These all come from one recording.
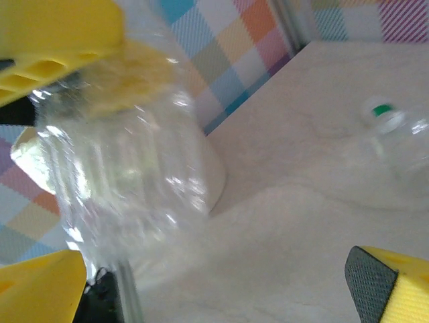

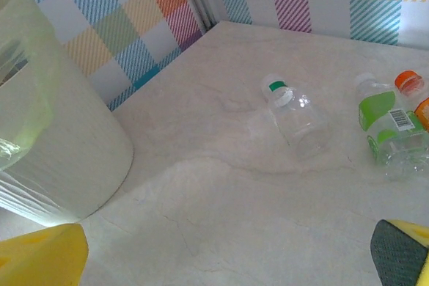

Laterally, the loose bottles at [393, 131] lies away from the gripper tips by 19.2 cm right.
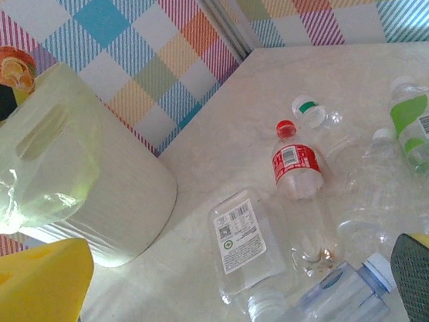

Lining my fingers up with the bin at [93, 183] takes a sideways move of 20.7 cm left.
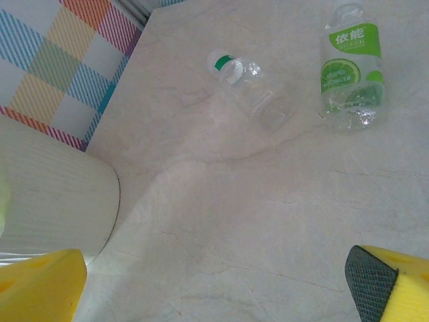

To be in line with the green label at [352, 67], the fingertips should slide 13.7 cm right.
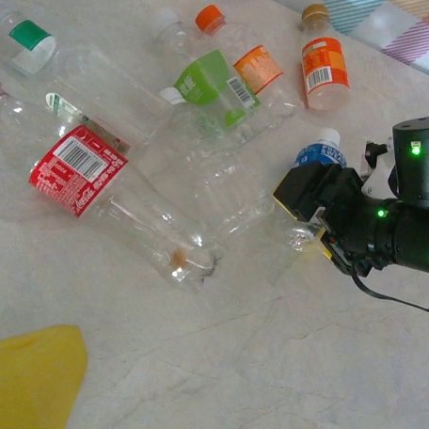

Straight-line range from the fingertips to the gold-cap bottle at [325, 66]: 44.9 cm.
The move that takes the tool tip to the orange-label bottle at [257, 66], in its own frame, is 1.0 cm left, 3.1 cm up and 36.8 cm forward.
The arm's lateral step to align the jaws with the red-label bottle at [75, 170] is 14.2 cm left.
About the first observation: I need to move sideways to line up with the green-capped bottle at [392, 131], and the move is 27.4 cm right.
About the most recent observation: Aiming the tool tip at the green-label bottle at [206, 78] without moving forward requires 6.0 cm left and 2.4 cm up.
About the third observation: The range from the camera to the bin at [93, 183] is 43.0 cm.
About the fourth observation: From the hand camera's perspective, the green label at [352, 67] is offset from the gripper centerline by 4.2 cm up.
